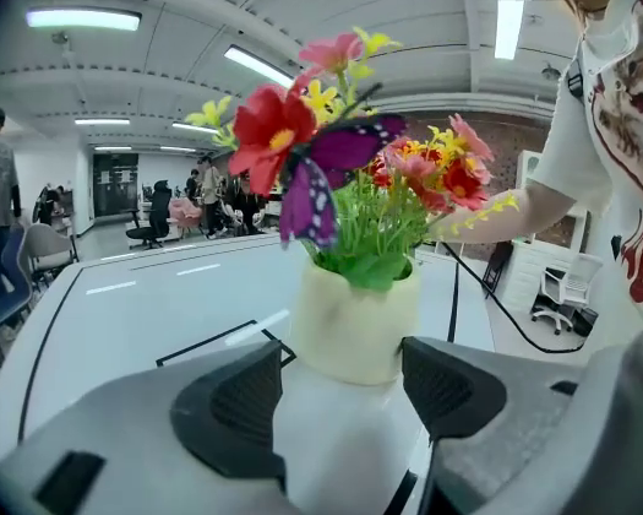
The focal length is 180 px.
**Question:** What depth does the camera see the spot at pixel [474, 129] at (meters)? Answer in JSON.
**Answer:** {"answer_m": 1.853}

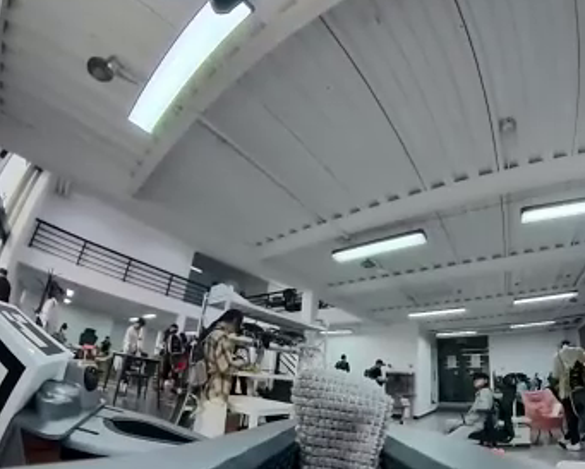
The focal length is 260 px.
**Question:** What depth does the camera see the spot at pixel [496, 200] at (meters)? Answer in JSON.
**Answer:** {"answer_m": 2.422}

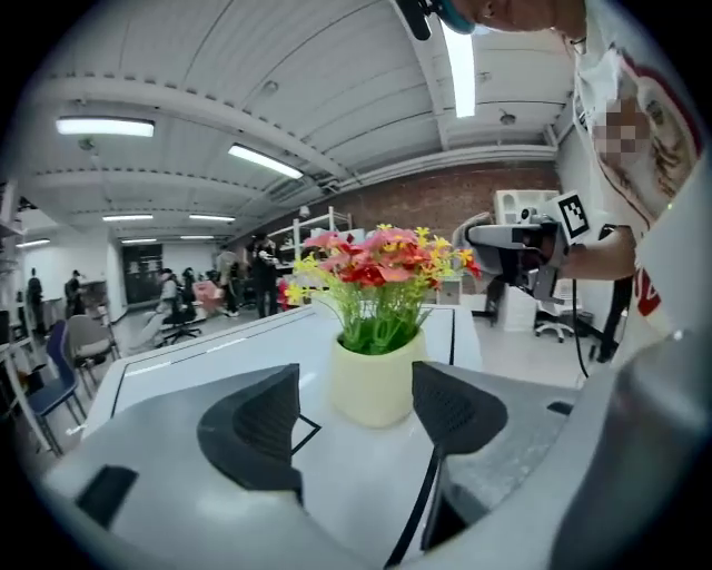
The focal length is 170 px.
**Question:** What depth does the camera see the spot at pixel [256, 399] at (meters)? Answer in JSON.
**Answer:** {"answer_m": 0.064}

